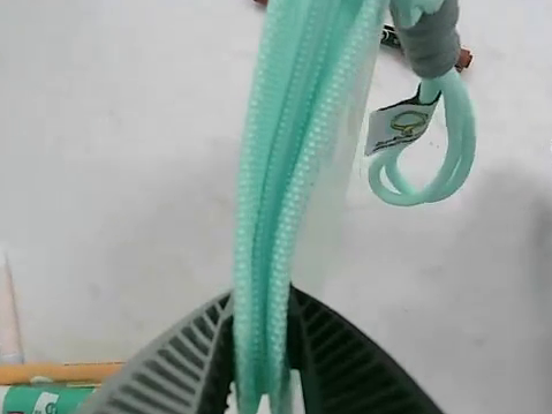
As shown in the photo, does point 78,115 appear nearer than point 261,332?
No

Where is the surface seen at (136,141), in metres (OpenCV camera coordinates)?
(-0.089, -0.042, 0.337)

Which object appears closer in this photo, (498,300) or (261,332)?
(261,332)

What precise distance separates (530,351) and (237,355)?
232mm

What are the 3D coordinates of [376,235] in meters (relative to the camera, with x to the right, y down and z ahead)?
(0.060, 0.017, 0.308)

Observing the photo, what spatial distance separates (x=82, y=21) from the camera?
35.2 cm

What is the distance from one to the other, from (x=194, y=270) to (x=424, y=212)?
143 millimetres

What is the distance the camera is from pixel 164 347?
0.108 meters

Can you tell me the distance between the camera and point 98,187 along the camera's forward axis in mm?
336

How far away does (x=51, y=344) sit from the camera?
0.328m

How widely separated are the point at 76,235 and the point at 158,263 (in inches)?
2.25

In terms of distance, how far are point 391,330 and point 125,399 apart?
0.230 meters

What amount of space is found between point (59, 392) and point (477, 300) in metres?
0.247

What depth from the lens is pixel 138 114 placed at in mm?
339

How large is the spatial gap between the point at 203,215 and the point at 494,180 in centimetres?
17.5

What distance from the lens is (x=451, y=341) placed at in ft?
0.962

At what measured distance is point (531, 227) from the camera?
29.4cm

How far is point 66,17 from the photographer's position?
353 millimetres

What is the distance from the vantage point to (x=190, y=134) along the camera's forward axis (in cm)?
33.2

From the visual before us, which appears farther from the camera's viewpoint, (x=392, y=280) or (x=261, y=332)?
(x=392, y=280)

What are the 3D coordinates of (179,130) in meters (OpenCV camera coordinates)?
(-0.062, -0.048, 0.334)
